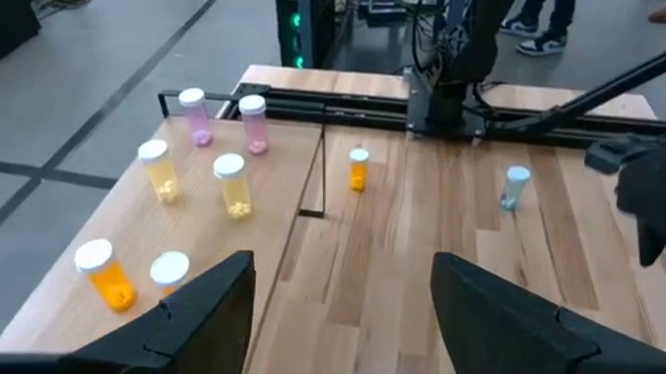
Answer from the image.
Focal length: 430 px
> To push the yellowish bottle located at [96, 265] off the nearer of the photo's left and right edges, which side of it do I poke, left or right?
right
> To nest the yellowish bottle located at [96, 265] onto the pink bottle located at [252, 103], which horizontal direction must the yellowish bottle located at [96, 265] move as the camera sees it: left or right?
right
> Suppose the photo is turned upside down. Does the pink bottle located at [252, 103] end up nearer the bottom than the yellowish bottle located at [96, 265]?
yes
> If the image were displayed upside down on a monitor, which of the yellowish bottle located at [96, 265] or the pink bottle located at [252, 103] would a viewer see further down the screen?
the pink bottle
